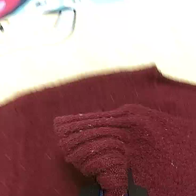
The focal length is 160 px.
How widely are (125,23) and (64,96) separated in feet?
0.696

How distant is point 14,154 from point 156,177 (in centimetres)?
13.5

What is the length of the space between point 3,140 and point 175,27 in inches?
14.61

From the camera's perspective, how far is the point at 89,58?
0.239 m

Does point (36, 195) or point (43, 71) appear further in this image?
point (43, 71)

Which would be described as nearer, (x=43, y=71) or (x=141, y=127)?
(x=141, y=127)

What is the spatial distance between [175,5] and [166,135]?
1.410 ft

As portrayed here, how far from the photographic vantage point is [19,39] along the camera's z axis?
270 millimetres

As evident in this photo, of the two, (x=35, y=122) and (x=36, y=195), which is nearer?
(x=36, y=195)

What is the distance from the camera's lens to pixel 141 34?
0.918ft

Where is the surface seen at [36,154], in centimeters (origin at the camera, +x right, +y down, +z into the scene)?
(-5.8, 4.9, 13.8)

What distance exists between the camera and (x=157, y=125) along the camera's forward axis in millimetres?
150

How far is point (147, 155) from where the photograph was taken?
0.134 metres

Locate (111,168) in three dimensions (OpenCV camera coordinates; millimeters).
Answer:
(8, 43, 93)

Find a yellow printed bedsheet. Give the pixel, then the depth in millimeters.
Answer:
(111,43), 259 millimeters

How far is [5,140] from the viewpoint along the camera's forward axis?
145mm

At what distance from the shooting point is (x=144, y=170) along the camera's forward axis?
0.417 feet

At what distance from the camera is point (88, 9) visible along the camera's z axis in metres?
0.326

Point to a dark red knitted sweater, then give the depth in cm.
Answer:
(191, 163), 13.1 cm
